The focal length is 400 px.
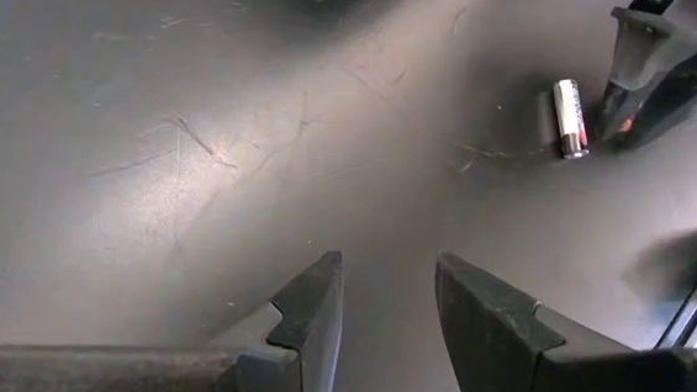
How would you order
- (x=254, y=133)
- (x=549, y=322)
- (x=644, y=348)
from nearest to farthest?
1. (x=549, y=322)
2. (x=254, y=133)
3. (x=644, y=348)

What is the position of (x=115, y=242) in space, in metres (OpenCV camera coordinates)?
(-0.105, 0.021, 0.180)

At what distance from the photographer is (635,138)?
0.869 feet

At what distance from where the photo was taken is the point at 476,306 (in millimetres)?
75

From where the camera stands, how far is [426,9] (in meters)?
0.250

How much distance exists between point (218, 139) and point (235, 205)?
3.4 cm

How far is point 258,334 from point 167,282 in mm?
141

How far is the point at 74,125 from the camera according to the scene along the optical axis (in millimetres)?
186

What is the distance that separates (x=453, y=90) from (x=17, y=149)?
0.226 m

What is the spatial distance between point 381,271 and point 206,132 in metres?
0.114

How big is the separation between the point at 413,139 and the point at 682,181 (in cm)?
20.4

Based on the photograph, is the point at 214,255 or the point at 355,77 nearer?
the point at 214,255

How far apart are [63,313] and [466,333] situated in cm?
17.2

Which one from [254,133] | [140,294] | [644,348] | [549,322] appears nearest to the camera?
[549,322]

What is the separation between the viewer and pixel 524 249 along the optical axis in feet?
0.761

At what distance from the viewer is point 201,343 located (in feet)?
0.592

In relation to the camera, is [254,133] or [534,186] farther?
[534,186]

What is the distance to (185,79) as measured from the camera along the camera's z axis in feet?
0.667

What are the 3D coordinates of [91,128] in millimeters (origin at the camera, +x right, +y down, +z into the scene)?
(-121, -32, 187)

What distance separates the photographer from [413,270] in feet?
0.697

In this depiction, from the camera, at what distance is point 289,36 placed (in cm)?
22.3

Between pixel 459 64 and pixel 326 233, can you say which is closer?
pixel 326 233

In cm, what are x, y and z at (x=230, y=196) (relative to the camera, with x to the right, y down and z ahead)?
(-5.8, 0.0, 19.7)
